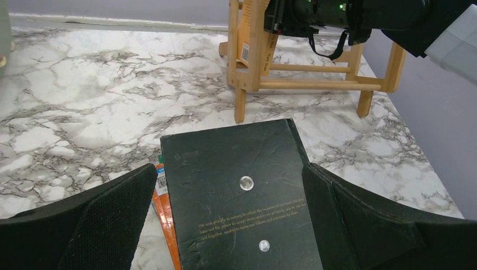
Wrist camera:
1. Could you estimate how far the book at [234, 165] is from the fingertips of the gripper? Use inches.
3.8 in.
